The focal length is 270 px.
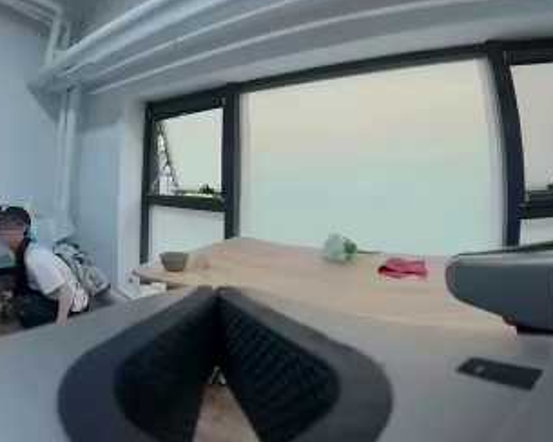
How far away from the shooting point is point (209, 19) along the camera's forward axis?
3.934 ft

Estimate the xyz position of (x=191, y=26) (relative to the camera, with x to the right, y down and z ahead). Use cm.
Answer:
(-45.2, -110.8, 124.0)

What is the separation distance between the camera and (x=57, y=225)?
1699mm

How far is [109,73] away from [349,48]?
2006 millimetres

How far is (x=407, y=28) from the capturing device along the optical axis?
110.0 centimetres

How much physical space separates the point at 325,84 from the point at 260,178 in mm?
762

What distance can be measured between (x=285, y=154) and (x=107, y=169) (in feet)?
4.98

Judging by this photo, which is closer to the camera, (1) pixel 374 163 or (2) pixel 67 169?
(1) pixel 374 163

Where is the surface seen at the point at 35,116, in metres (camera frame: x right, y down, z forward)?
(-2.344, -0.914, 1.871)

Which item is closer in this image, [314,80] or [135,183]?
[314,80]

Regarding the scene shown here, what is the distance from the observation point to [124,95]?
73.84 inches

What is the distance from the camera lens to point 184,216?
6.959ft

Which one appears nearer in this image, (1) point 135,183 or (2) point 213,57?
(2) point 213,57

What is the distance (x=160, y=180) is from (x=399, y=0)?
2.25 meters

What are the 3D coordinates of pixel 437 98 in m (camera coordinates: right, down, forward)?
(0.943, -0.627, 1.394)

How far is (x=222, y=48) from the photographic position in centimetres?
145.8

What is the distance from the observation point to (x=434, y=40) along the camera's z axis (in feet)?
3.89

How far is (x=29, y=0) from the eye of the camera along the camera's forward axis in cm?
124.8

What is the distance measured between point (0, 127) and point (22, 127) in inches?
8.62

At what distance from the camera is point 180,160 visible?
7.639ft

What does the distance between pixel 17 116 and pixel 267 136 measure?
2.39 metres
